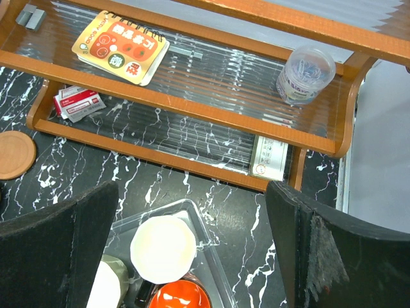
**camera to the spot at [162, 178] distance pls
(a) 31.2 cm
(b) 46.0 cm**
(b)

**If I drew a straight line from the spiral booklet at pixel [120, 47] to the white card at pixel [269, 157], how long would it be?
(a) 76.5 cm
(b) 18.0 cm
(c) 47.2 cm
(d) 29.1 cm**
(d)

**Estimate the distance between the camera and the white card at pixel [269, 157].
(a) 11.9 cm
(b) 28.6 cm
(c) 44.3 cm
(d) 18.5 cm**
(c)

